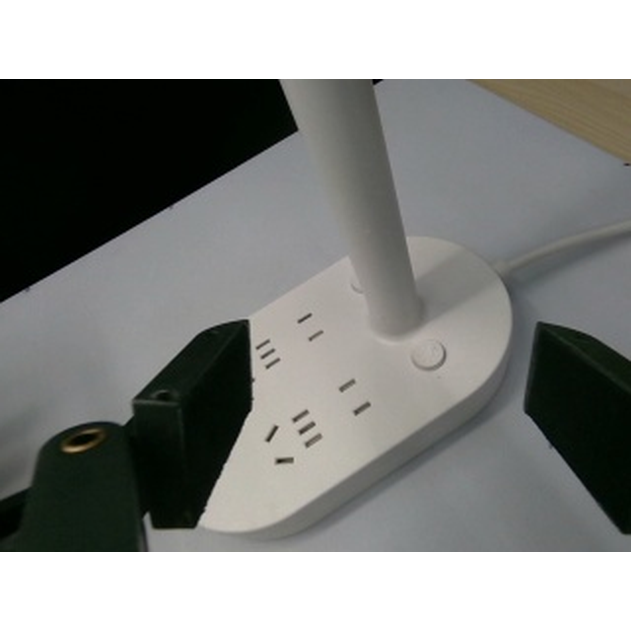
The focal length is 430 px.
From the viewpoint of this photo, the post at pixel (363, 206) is 0.13 m away.
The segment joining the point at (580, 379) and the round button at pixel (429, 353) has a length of 0.11 m.
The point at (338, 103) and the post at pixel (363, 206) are 0.03 m apart.
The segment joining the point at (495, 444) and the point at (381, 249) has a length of 0.11 m.
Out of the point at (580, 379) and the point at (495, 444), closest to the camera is the point at (580, 379).
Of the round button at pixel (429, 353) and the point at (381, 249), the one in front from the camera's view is the point at (381, 249).
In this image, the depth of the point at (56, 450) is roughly 0.06 m.
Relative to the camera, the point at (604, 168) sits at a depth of 0.25 m.
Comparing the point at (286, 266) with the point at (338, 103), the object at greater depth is the point at (286, 266).
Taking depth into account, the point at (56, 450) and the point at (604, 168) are 0.30 m apart.
